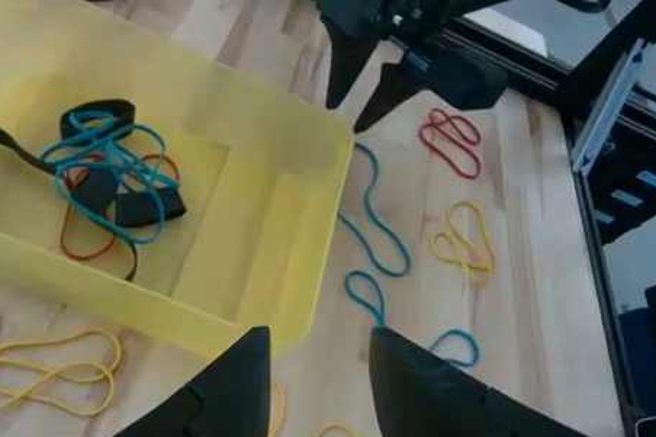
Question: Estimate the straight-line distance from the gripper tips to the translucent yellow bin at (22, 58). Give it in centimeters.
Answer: 34.6 cm

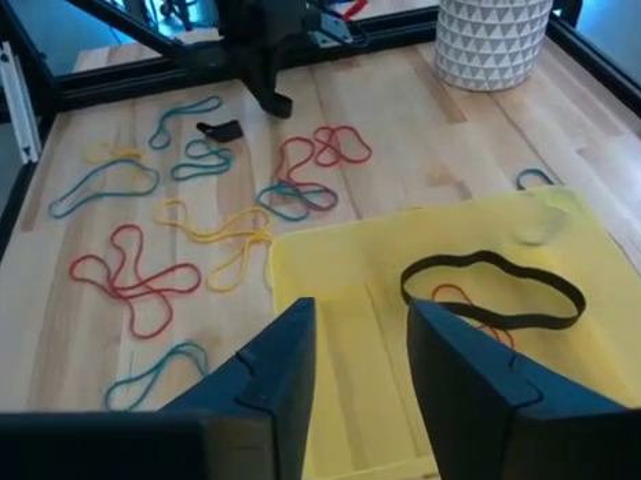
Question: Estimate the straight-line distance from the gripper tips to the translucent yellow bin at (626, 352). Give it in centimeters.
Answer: 30.6 cm

